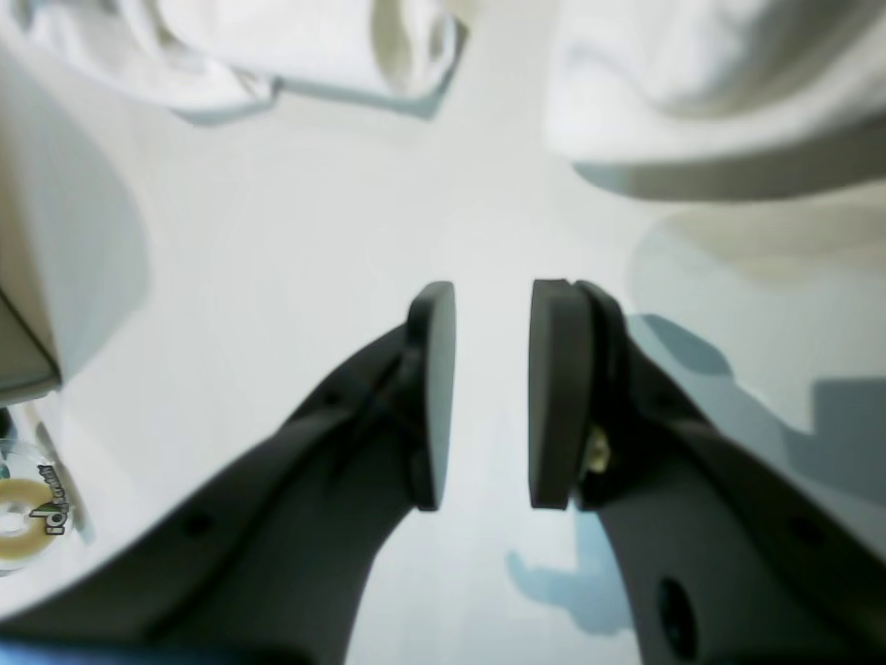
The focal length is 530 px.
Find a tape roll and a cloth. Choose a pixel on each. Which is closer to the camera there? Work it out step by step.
Tape roll: at (5, 537), depth ≈ 35.6 cm
Cloth: at (691, 79), depth ≈ 9.7 cm
Comparison: 9.7 < 35.6
Closer to the camera: cloth
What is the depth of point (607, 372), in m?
0.088
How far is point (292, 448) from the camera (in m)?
0.072
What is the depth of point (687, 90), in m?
0.099
